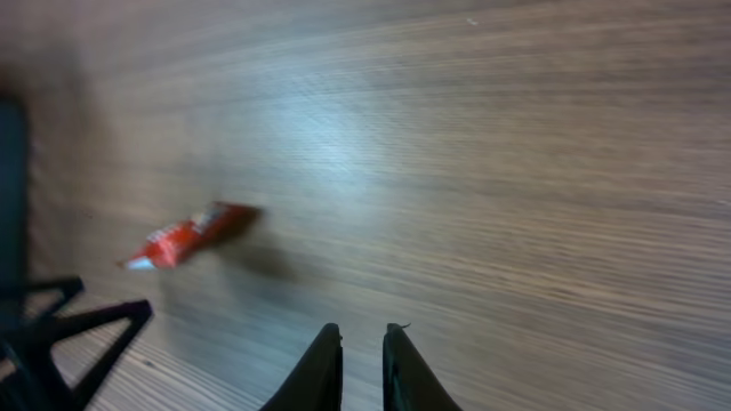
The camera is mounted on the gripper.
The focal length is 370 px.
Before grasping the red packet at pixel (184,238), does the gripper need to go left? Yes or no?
Yes
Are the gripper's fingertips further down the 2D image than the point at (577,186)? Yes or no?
Yes.
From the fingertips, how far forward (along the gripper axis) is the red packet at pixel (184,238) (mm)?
Close to 186 mm.
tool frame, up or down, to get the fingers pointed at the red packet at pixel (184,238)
Go down.
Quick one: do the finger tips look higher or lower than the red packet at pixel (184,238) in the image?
The finger tips are lower in the image.
